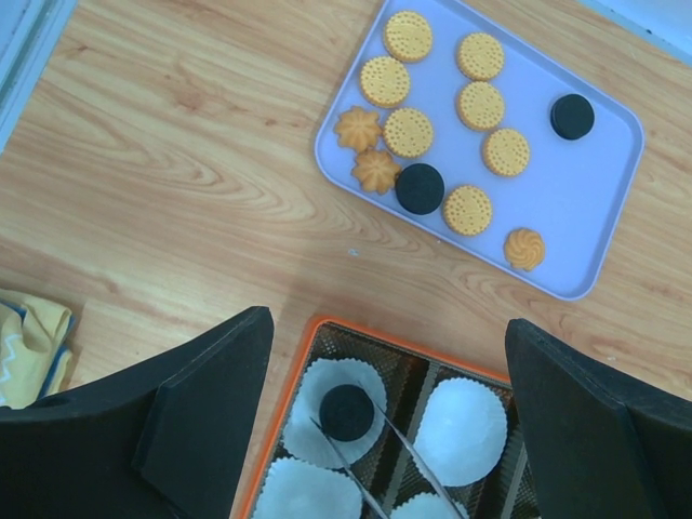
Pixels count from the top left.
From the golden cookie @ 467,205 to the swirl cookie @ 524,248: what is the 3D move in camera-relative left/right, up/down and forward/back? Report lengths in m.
0.059 meters right, 0.039 meters down, 0.016 meters forward
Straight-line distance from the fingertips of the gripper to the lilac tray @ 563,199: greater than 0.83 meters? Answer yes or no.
no
